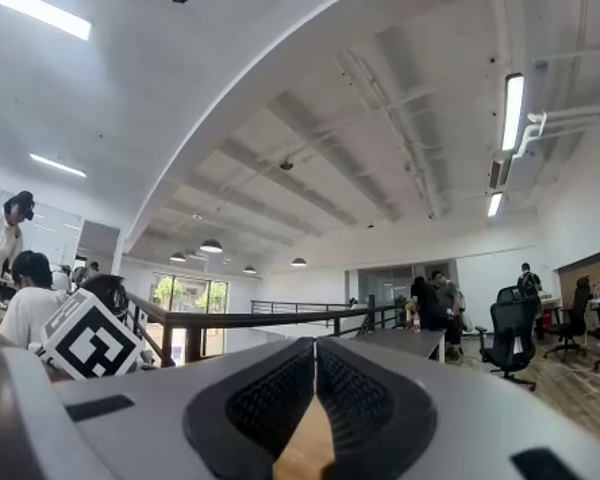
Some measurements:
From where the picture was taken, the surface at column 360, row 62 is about 1701 millimetres away.
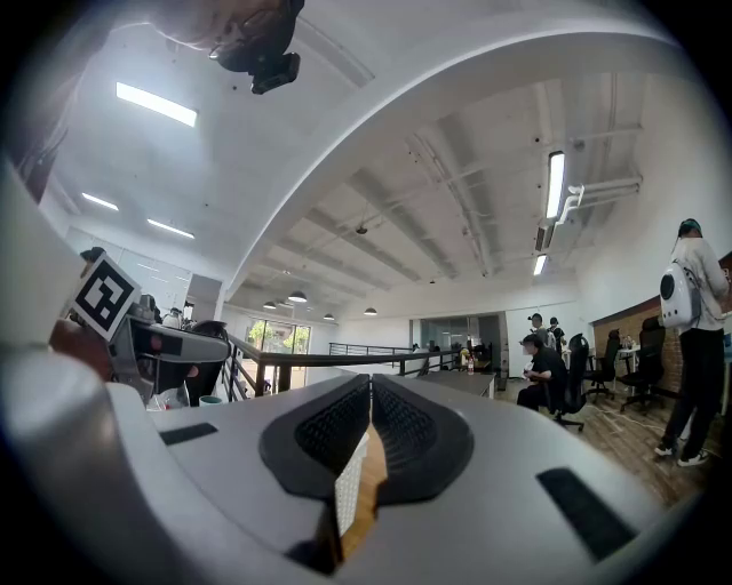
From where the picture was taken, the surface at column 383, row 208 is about 3106 millimetres away.
